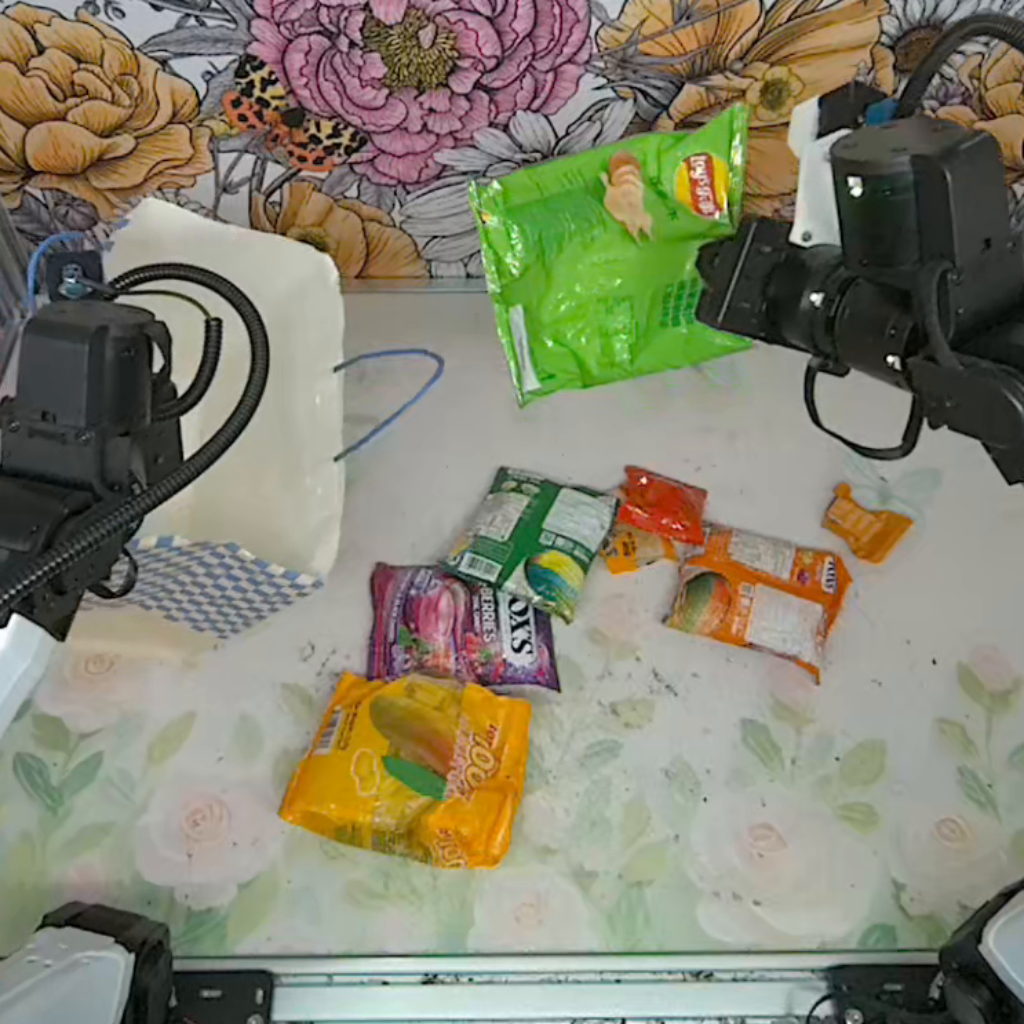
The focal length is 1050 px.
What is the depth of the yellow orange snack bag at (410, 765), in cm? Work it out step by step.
Opposite edges: (388, 854), (433, 676)
Physical size ~ 14.0 cm
Apparent size = sqrt((433 - 388)**2 + (854 - 676)**2) = 184 px
Distance = focal length * physical size / apparent size = 1050 * 14.0 / 184 = 79.9 cm
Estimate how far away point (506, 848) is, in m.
0.819
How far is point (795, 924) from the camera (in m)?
0.806
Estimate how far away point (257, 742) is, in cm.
89.0
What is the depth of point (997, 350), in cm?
43.6
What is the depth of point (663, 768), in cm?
87.8
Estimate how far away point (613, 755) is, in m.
0.883
